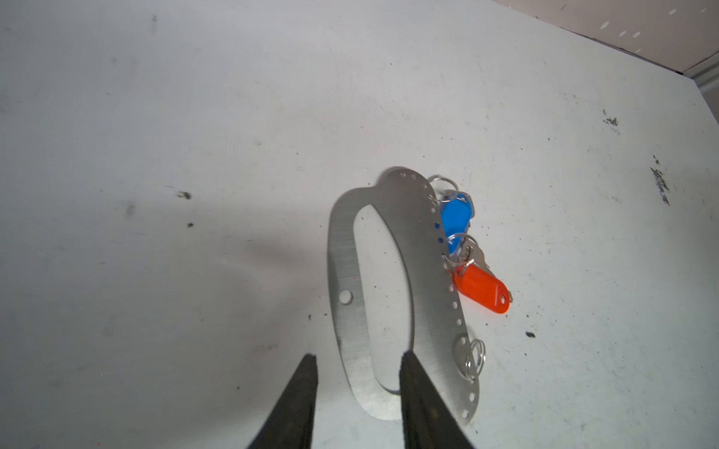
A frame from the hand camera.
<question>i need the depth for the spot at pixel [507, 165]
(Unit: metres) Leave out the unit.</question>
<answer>0.23</answer>
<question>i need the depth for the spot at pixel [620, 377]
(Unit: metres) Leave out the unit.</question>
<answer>0.20</answer>
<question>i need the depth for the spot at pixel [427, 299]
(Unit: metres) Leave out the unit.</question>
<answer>0.16</answer>
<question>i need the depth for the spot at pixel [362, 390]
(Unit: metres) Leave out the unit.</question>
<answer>0.14</answer>
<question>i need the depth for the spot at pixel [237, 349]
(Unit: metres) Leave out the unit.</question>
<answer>0.12</answer>
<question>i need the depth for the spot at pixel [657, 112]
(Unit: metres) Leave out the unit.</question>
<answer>0.37</answer>
